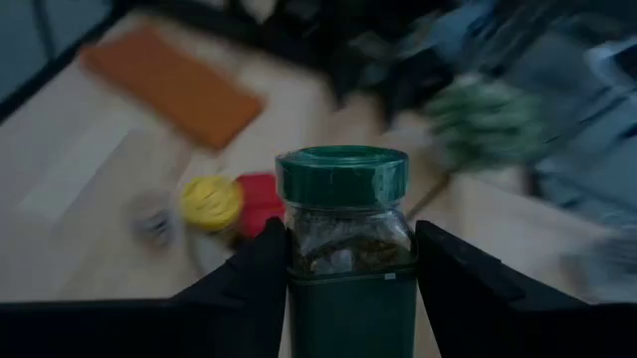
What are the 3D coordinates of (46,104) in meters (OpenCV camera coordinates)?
(-0.339, -0.093, 0.392)

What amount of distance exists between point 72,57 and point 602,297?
25.83 inches

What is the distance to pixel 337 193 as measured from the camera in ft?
0.29

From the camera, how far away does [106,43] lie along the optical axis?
45.2 centimetres

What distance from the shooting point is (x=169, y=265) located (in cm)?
33.1

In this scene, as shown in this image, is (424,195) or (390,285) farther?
(424,195)

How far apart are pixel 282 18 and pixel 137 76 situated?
0.26m

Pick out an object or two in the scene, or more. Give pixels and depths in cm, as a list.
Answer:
- dark green lid (344, 179): 8.8 cm

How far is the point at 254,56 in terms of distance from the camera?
54.6 cm

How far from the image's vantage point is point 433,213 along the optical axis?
18.35 inches

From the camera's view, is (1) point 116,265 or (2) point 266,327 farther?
(1) point 116,265

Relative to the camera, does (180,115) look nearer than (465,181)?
No

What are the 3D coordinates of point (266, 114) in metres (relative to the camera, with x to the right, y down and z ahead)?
(-0.084, -0.098, 0.482)

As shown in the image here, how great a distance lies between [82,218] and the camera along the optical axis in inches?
13.07

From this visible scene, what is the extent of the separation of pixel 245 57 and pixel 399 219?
0.51 meters

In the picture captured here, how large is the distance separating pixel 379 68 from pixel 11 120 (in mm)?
421

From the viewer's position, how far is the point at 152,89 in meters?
0.43

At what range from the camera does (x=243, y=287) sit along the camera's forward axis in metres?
0.06
